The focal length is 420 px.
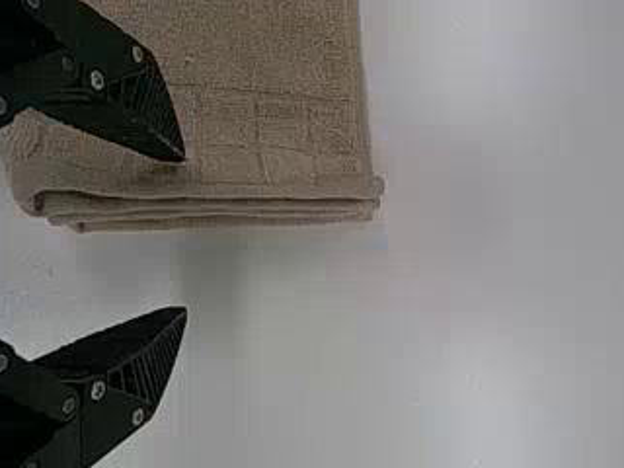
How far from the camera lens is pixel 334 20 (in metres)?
0.234

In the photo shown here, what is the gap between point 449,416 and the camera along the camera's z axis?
0.808ft

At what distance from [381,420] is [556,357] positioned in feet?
0.424

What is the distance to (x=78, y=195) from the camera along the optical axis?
176 millimetres

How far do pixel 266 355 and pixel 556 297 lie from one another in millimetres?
197

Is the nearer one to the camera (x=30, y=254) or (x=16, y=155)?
(x=16, y=155)

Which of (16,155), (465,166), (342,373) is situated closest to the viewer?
(16,155)

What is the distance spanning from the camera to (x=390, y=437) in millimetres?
236

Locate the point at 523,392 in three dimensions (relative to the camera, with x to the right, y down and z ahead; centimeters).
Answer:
(13.5, 10.1, 26.0)

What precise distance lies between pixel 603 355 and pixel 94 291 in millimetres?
318

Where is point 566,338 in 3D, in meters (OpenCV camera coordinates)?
(0.171, 0.070, 0.272)

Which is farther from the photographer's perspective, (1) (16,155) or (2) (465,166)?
(2) (465,166)

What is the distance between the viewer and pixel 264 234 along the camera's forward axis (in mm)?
235

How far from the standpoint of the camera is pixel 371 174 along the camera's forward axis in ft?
0.736

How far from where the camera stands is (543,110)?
29.2 centimetres

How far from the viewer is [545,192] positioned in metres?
0.283

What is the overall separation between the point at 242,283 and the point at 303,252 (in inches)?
1.46

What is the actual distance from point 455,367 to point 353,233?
0.103 metres

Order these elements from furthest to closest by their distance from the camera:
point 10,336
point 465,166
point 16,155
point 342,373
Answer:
point 465,166
point 342,373
point 10,336
point 16,155

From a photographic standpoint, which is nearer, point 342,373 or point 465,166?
point 342,373

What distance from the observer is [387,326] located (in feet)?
0.804

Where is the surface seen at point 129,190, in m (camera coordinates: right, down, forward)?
(-0.074, -0.018, 0.177)

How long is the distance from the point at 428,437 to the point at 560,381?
102 millimetres
